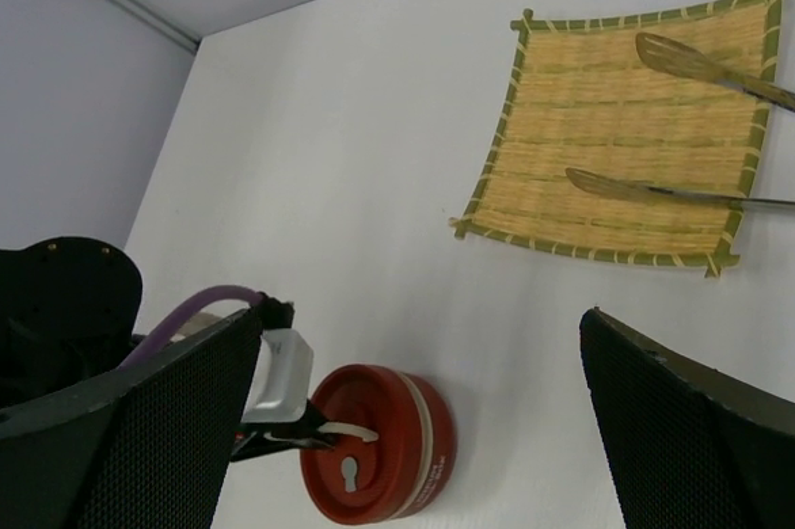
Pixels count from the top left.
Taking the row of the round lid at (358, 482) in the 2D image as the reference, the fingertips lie above it.
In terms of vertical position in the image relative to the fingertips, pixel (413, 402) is further down.
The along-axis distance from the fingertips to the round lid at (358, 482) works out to 3.6 cm.
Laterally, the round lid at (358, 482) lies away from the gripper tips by 4.8 cm left.
